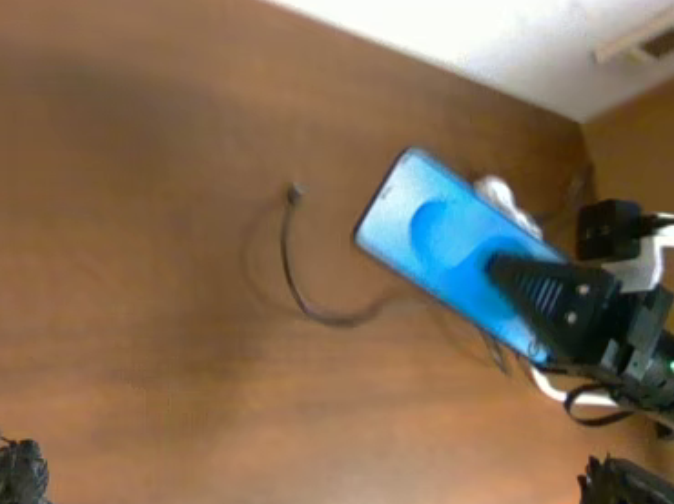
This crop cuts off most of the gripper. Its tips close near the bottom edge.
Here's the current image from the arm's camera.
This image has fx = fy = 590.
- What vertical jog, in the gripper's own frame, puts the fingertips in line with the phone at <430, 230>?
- The gripper should go 2.6 inches down.
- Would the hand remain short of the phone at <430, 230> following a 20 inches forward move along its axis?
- Nope
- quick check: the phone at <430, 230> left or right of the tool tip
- I'd say right.
